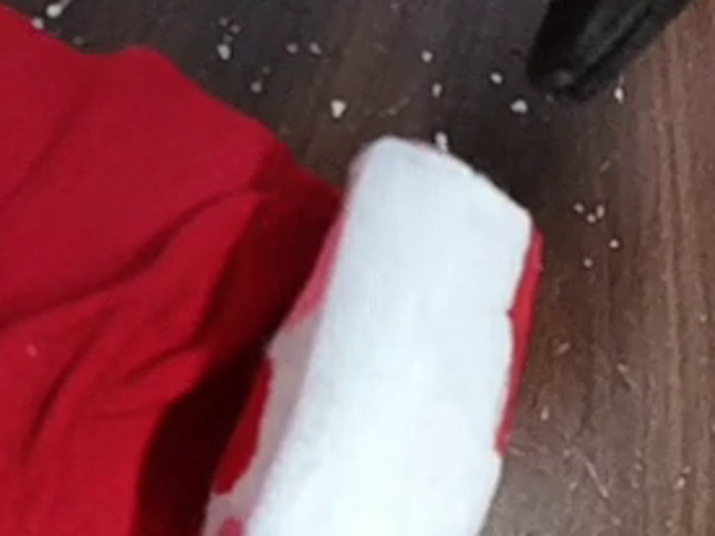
(1) What's farther from the viewpoint: point x=198, y=199 or point x=391, y=490?
Solution: point x=198, y=199
(2) How far into the scene is point x=443, y=349, counting from the camera? In millimetres, please. Just the number.
Solution: 94
(3) Now find how far point x=443, y=349 is from point x=391, y=490. In millimetres, please. Just the number.
Solution: 17
(4) So how far away from us is point x=352, y=513 in this picture? In millimetres, please. Just the number.
Solution: 81
(5) does point x=435, y=225 sit further than 40 millimetres away from the lens
Write 1 for yes and 0 for no.
Solution: 1
(6) Point x=492, y=428 — depth? In millimetres, please. Just the number.
Solution: 101
